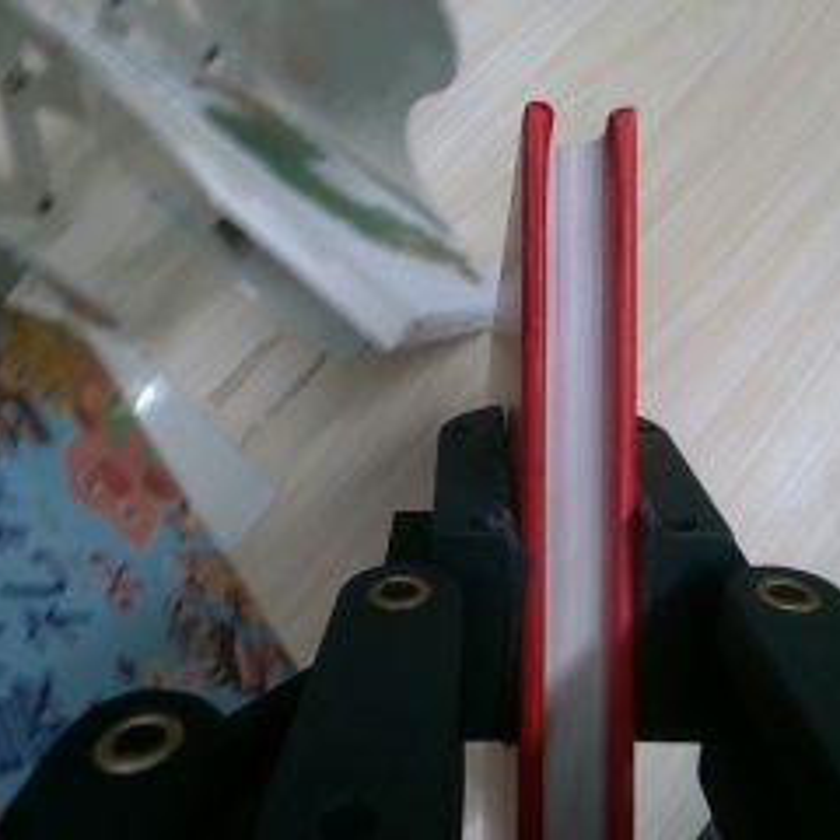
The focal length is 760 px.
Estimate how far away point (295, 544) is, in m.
0.340
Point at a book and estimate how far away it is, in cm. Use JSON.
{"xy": [565, 320], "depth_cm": 9.0}
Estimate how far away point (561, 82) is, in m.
0.400
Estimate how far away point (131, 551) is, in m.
0.275
